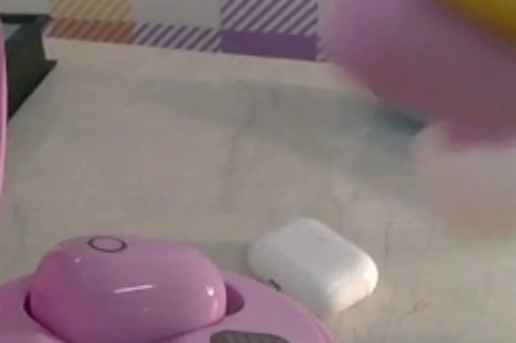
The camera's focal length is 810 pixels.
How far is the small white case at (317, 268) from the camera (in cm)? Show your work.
Actual span ≈ 5.5 cm
Endpoints: (264, 234), (363, 297)
Span in pixels = √((363 − 264)² + (297 − 234)²) = 117 px
Depth = focal length × actual span ÷ span in pixels = 810 × 5.5 ÷ 117 = 38.1 cm
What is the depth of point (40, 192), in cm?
49.5
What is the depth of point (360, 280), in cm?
37.1
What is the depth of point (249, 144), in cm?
52.0
